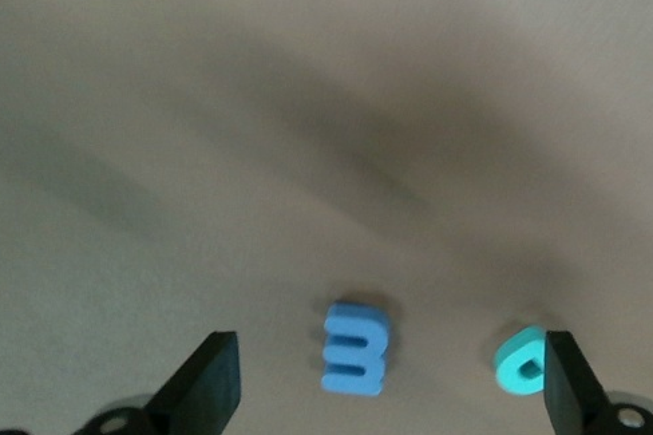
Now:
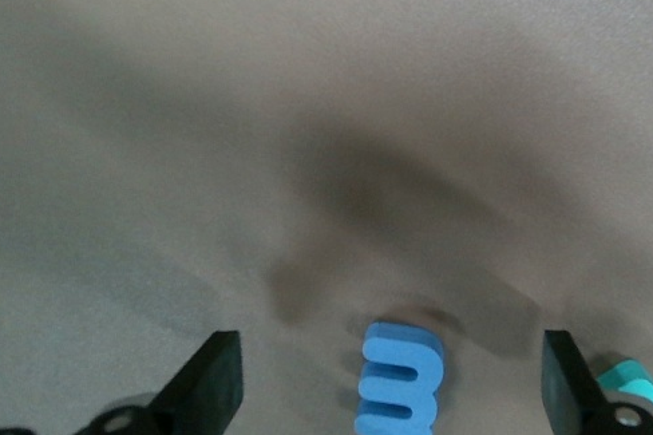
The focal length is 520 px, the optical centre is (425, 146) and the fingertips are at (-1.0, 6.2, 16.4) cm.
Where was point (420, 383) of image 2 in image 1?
[370, 349]
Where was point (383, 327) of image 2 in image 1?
[340, 307]
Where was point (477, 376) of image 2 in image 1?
[414, 342]
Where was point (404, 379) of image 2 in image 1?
[358, 346]
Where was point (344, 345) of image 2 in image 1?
[311, 322]
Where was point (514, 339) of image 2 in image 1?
[443, 313]
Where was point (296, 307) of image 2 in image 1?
[270, 293]
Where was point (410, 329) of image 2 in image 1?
[362, 309]
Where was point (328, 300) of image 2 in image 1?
[296, 287]
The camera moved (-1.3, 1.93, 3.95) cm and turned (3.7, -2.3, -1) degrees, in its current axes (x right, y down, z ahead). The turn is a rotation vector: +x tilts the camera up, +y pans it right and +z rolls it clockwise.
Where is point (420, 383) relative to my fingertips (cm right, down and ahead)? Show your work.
Same point in image 1: (370, 349)
Lens distortion: small
Without the rotation = (370, 349) rotated by (-3.7, 2.3, 1) degrees = (386, 387)
Shift in x = 386 - 420 = -34 px
Pixels from centre = 386 - 425 = -39 px
Depth = (focal length * move right - pixels from centre * move ahead) / shift = (520 * (-1.3) - (-39) * 3.95) / (-34) = (-676 - (-154.05)) / (-34) = -521.95 / (-34) = 15.4 cm
Right of the camera = (x - centre x) * depth / focal length = (420 - 425) * 15.4 / 520 = -0.1 cm
Down from the camera = (y - centre y) * depth / focal length = (383 - 146) * 15.4 / 520 = 7.0 cm
Offset = (right, down, depth) - fingertips = (-0.1, 7.0, 15.4) - (-1.0, 6.2, 16.4) = (0.9, 0.8, -1.0) cm
Between the fingers? yes
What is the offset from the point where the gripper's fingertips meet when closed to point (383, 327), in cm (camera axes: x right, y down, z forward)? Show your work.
Same point in image 1: (340, 307)
Lens distortion: small
Without the rotation = (340, 307) rotated by (-3.7, 2.3, 1) degrees = (357, 342)
Shift in x = 357 - 383 = -26 px
Pixels from centre = 357 - 425 = -68 px
Depth = (focal length * move right - pixels from centre * move ahead) / shift = (520 * (-1.3) - (-68) * 3.95) / (-26) = (-676 - (-268.6)) / (-26) = -407.4 / (-26) = 15.7 cm
Right of the camera = (x - centre x) * depth / focal length = (383 - 425) * 15.7 / 520 = -1.3 cm
Down from the camera = (y - centre y) * depth / focal length = (327 - 146) * 15.7 / 520 = 5.5 cm
Offset = (right, down, depth) - fingertips = (-1.3, 5.5, 15.7) - (-1.0, 6.2, 16.4) = (-0.3, -0.7, -0.7) cm
Between the fingers? yes
